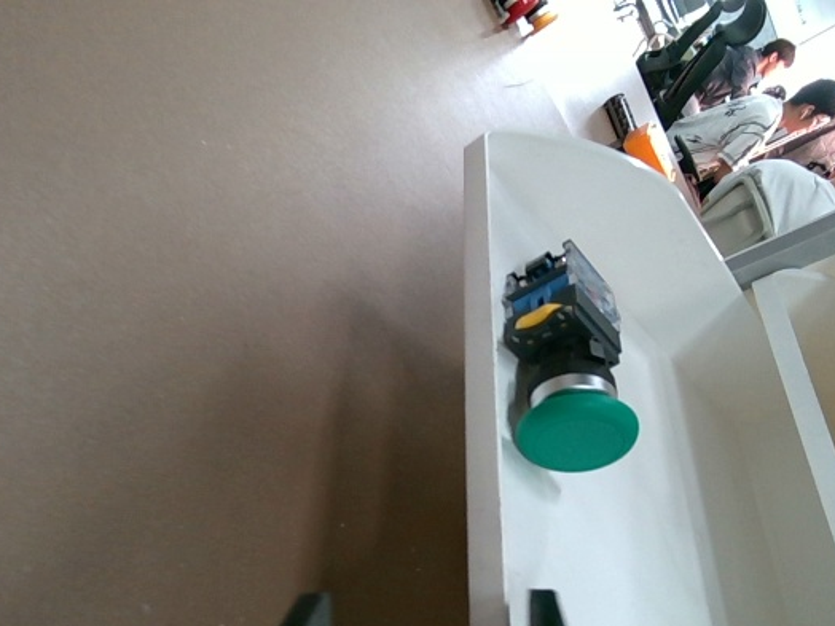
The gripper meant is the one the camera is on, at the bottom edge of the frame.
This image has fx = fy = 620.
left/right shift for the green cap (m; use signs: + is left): -0.045
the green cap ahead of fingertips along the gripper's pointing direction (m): 0.036
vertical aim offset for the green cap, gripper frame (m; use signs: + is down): -0.046
